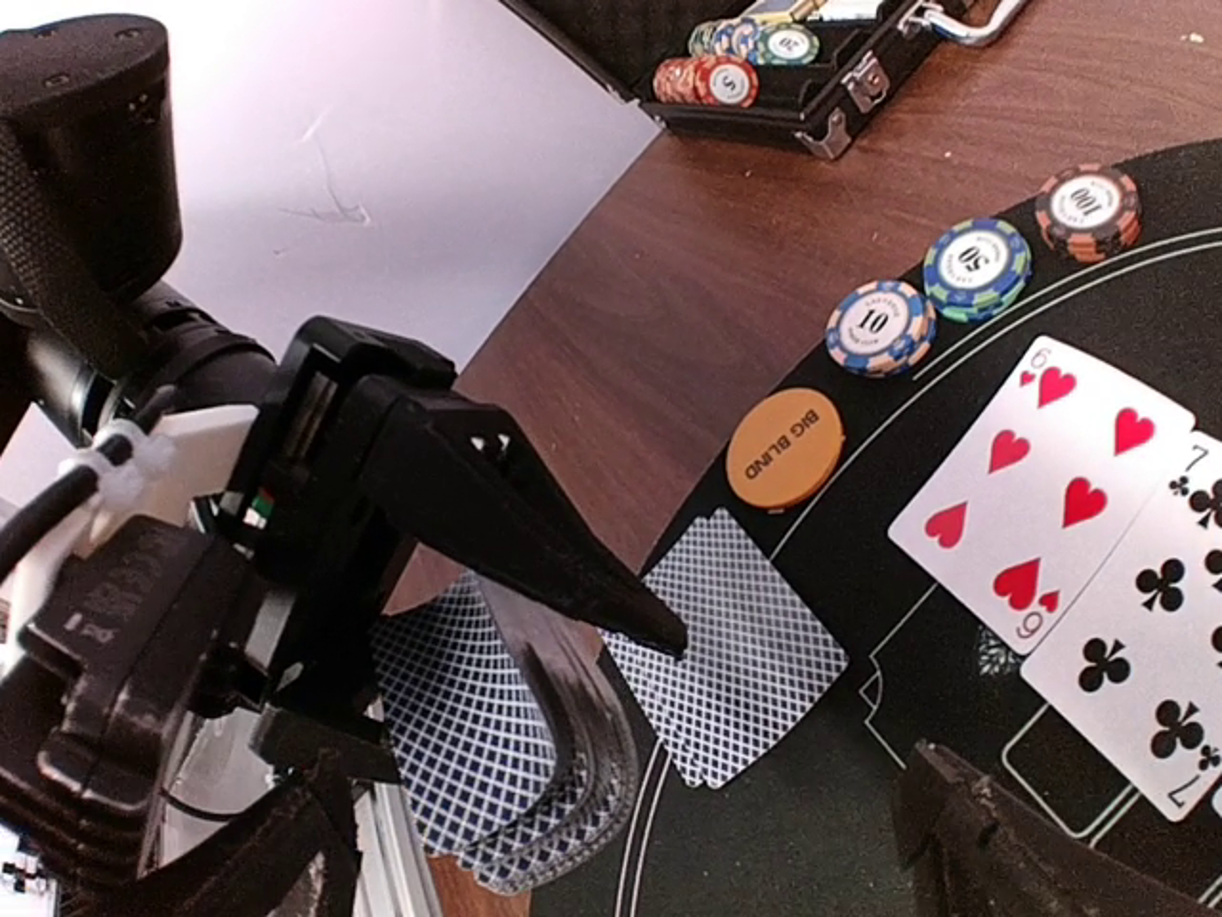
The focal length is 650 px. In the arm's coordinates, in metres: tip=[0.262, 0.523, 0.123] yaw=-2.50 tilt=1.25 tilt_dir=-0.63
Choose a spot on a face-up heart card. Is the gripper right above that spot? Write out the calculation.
Face-up heart card: pixel (1054, 469)
Where the gripper would land: (874, 830)
Gap right in the picture ~ 0.080 m
Gap up in the picture ~ 0.081 m
Picture right, in the arm's axes = (cos(yaw), sin(yaw)) = (cos(-2.50), sin(-2.50)) = (-0.801, -0.598)
Picture up, in the arm's axes = (-sin(yaw), cos(yaw)) = (0.598, -0.801)
Move = gap right * picture right + gap up * picture up = 0.080 * (-0.801, -0.598) + 0.081 * (0.598, -0.801) = (-0.016, -0.113) m
Target = tip + move = (0.262, 0.523) + (-0.016, -0.113) = (0.246, 0.410) m
Distance to move = sqrt((-0.016)**2 + (-0.113)**2) = 0.114 m
Lined up (within 0.02 m)? 0.114 >= 0.02, so no
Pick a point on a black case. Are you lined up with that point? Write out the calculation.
Black case: pixel (816, 106)
Where the gripper would land: (874, 830)
Gap right in the picture ~ 0.077 m (as if seen from straight overhead; perspective puts the point's pixel left of the landing spot)
Gap up in the picture ~ 0.292 m
Picture right, in the arm's axes = (cos(yaw), sin(yaw)) = (cos(-2.50), sin(-2.50)) = (-0.801, -0.598)
Picture up, in the arm's axes = (-sin(yaw), cos(yaw)) = (0.598, -0.801)
Move = gap right * picture right + gap up * picture up = 0.077 * (-0.801, -0.598) + 0.292 * (0.598, -0.801) = (0.113, -0.280) m
Target = tip + move = (0.262, 0.523) + (0.113, -0.280) = (0.375, 0.243) m
Distance to move = sqrt(0.113**2 + (-0.280)**2) = 0.302 m
Lined up (within 0.02 m)? 0.302 >= 0.02, so no
